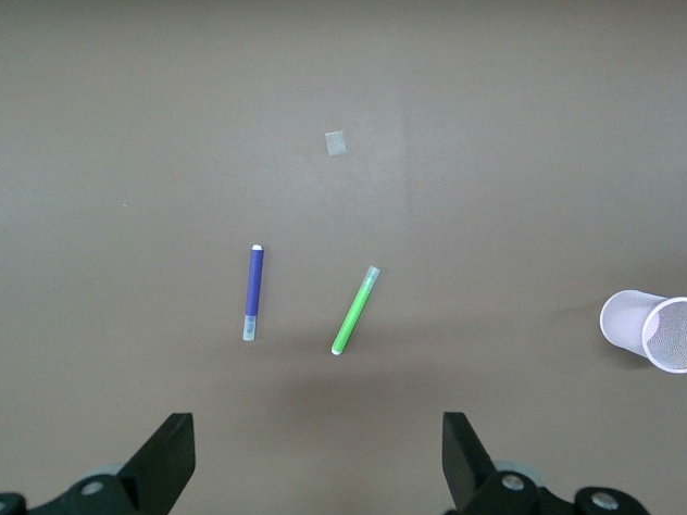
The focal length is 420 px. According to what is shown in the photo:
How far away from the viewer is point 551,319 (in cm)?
57.7

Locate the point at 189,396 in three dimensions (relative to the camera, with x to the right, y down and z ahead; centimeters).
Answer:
(-21.9, 19.7, 59.5)

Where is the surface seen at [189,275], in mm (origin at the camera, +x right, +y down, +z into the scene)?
(-214, 25, 586)

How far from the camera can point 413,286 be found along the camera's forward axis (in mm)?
578

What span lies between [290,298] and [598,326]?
428mm

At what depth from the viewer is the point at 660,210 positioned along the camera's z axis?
1.851 feet

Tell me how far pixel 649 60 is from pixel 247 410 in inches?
28.43

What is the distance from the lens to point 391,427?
59.1cm

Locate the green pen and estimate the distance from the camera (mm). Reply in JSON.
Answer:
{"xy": [356, 312], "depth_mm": 574}

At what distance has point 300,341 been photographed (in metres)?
0.59

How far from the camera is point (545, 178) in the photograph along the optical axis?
0.57 metres

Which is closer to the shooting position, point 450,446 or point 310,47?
point 450,446

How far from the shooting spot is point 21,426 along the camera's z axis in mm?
605

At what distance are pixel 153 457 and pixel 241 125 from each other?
0.52 metres

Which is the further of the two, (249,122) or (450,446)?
(249,122)

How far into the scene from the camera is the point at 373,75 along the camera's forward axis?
564 mm

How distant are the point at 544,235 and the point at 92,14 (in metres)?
0.68

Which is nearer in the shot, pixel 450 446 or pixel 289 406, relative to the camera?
pixel 450 446

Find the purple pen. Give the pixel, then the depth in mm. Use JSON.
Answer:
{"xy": [253, 293], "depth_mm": 577}
